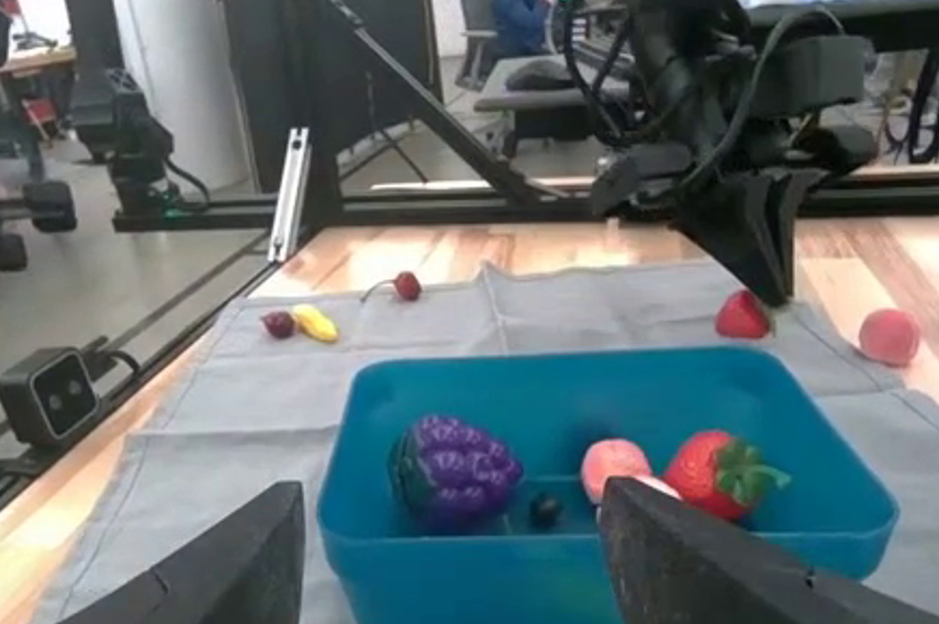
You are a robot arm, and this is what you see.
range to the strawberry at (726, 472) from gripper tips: 217mm
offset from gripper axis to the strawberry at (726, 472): 128mm to the right, 78mm down
